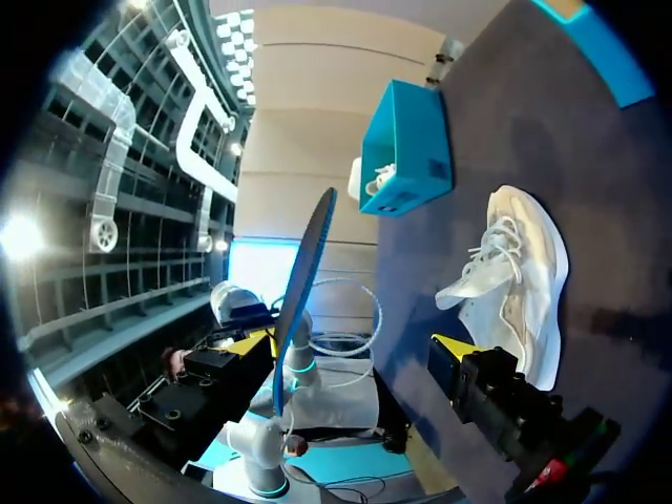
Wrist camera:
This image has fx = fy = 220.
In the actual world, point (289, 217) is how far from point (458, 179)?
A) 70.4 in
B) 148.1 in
A
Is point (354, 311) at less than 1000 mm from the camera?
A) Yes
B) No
B
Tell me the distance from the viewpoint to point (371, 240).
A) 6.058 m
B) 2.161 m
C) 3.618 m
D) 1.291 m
B
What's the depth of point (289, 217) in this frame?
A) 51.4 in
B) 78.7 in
B
